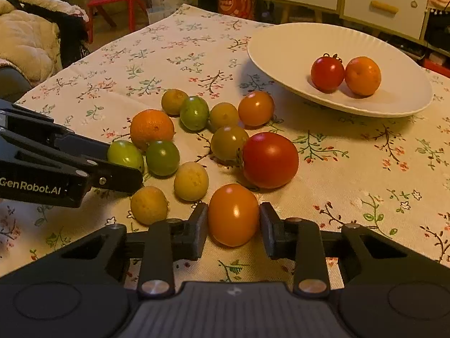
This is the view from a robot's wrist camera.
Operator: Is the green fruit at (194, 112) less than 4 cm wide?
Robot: yes
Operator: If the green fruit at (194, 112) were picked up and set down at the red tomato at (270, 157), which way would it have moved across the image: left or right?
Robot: right
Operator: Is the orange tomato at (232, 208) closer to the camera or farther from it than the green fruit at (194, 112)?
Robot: closer
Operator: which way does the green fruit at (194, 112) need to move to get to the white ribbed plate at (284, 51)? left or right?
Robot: right
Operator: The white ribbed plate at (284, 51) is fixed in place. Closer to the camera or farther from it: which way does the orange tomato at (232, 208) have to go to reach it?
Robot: farther
